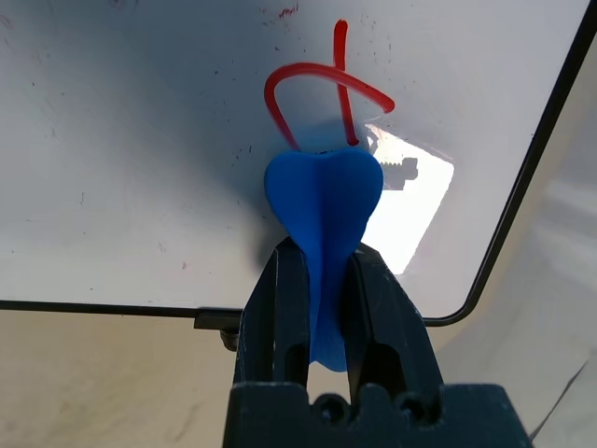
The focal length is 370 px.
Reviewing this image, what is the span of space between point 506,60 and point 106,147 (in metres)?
0.130

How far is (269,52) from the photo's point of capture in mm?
108

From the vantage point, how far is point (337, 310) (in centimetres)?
11.2

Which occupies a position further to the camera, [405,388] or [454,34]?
[454,34]

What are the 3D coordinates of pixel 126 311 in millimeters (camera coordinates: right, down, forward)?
(-74, 39, 163)

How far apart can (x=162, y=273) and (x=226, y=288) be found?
0.087 feet

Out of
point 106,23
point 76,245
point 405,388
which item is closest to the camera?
point 405,388

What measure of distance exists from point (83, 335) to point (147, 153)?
0.102 metres

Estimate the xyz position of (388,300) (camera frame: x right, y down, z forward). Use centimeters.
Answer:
(2.3, 1.9, 9.0)

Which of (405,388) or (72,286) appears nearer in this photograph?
(405,388)

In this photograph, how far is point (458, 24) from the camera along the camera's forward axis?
4.13 inches

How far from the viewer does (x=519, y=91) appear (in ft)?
0.379

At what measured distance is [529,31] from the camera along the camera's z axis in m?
0.107

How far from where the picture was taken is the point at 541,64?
0.368 ft

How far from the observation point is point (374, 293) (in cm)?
9.2

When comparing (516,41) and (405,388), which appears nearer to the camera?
(405,388)

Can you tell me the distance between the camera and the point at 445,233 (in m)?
0.144

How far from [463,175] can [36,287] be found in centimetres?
17.6

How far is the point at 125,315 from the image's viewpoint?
0.538 ft

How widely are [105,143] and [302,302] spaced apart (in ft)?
0.283

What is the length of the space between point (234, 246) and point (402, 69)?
0.086 m

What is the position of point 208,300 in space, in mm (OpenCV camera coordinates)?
(-36, 33, 157)

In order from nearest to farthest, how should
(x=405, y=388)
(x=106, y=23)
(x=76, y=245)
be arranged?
1. (x=405, y=388)
2. (x=106, y=23)
3. (x=76, y=245)
